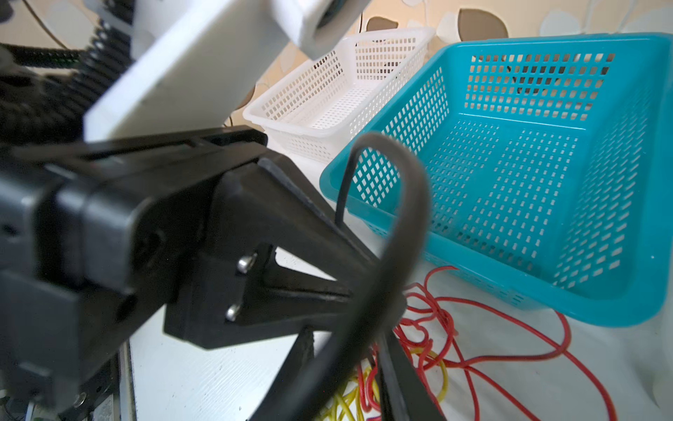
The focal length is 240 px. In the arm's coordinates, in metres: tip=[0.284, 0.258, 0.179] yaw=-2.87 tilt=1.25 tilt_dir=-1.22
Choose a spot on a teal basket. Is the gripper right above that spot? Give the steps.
Teal basket: pixel (534, 123)
Spot straight below the gripper: (389, 399)
Gap right in the picture ≈ 0.269 m
Gap up in the picture ≈ 0.305 m
Picture right, in the arm's axes = (cos(yaw), sin(yaw)) = (cos(-2.87), sin(-2.87)) = (-0.963, -0.268)
Picture up, in the arm's axes = (-sin(yaw), cos(yaw)) = (0.268, -0.963)
Move = gap right * picture right + gap up * picture up = 0.269 * (-0.963, -0.268) + 0.305 * (0.268, -0.963) = (-0.177, -0.366) m
Target = tip + move = (0.284, 0.258) + (-0.177, -0.366) = (0.107, -0.108) m
Distance to move = sqrt((-0.177)^2 + (-0.366)^2) = 0.407 m
Lined up (within 0.02 m)? 0.407 >= 0.02, so no
